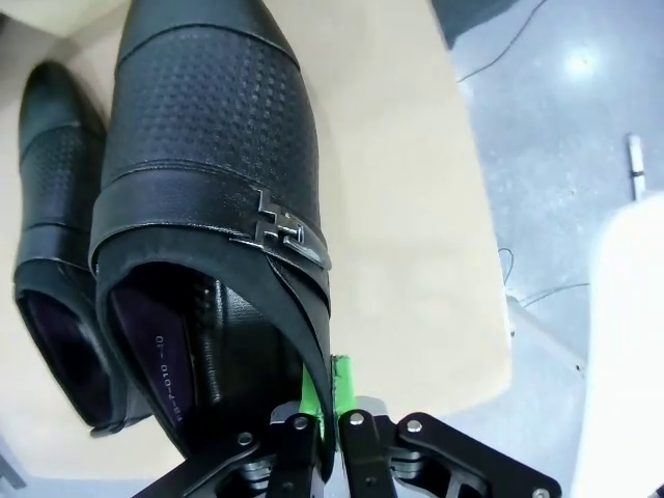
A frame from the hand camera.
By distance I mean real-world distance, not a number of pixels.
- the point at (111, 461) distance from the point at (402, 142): 412 mm
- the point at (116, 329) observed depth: 101 mm
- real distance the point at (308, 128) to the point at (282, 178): 33 mm
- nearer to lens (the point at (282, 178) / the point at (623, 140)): the point at (282, 178)
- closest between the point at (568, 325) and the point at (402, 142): the point at (402, 142)
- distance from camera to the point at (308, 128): 140 mm
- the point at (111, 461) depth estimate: 312 mm
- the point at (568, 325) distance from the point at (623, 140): 780 mm
